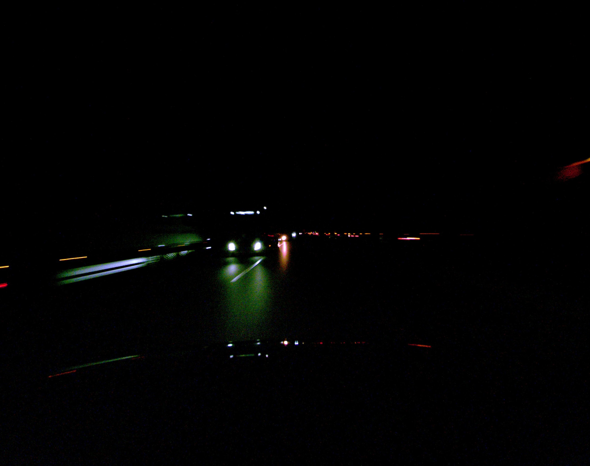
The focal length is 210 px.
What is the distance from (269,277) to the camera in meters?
7.86

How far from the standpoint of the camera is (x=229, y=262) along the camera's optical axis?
12.8 meters

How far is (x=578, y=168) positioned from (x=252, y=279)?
36203 millimetres

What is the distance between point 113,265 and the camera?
8614 millimetres

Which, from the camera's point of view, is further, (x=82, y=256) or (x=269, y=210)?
(x=269, y=210)

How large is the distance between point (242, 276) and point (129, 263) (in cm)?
421

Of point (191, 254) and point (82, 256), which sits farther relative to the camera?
point (191, 254)

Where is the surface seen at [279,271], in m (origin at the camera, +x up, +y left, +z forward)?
(-1.59, 0.72, 9.05)

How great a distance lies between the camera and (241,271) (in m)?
9.64

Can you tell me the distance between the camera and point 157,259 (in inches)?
372

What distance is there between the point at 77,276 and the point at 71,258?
1.95 feet

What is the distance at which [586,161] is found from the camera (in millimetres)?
19922

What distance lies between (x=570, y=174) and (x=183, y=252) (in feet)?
124

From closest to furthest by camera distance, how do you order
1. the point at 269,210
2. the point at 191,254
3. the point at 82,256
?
the point at 82,256 < the point at 191,254 < the point at 269,210

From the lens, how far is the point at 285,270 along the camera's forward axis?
913 cm

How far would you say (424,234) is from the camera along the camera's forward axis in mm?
42398

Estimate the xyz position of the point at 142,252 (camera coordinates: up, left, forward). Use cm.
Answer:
(-73, 639, 861)

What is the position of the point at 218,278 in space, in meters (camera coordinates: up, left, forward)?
(-1.68, 3.00, 8.04)

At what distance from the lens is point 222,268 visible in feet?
34.1

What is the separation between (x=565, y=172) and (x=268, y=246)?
114 ft

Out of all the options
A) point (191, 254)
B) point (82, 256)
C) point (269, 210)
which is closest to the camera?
point (82, 256)

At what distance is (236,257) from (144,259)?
6.97 metres
